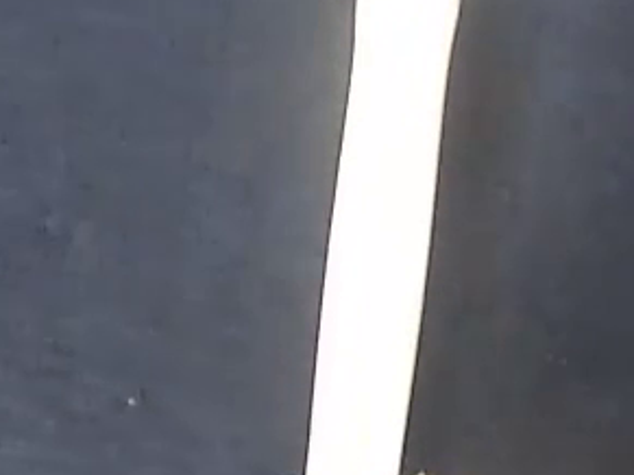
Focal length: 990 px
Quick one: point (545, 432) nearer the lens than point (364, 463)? no
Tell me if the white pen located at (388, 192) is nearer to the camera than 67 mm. no
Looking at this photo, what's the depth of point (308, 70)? Estimated at 128 mm.
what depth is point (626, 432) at Looks like 140 mm.
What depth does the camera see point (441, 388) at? I'd say 137 mm.
